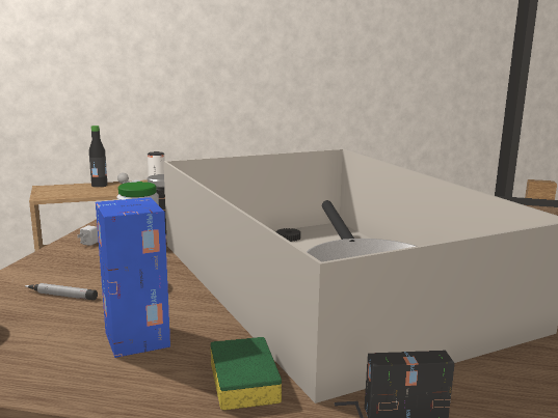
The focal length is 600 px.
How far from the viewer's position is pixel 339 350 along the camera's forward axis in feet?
2.206

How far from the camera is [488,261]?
745 millimetres

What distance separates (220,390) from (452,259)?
12.29 inches

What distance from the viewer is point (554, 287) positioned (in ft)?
2.680

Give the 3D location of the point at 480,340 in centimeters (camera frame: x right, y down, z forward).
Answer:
(26.6, 17.4, 77.6)

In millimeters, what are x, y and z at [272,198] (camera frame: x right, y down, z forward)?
(-13, -22, 1268)

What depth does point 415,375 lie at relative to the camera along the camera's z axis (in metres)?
0.629

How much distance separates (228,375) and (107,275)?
20.2 centimetres

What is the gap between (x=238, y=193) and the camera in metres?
1.230

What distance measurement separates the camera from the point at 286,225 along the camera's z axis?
129.9 cm

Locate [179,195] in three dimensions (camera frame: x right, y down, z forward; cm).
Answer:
(-17.7, -2.4, 108.0)

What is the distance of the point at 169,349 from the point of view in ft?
2.612

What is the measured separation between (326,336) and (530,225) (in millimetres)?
395

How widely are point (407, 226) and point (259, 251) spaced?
1.464 feet

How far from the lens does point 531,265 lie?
30.82 inches

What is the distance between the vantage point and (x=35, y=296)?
3.138ft

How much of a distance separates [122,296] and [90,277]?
30.4 centimetres

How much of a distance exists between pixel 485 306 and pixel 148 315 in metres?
0.436
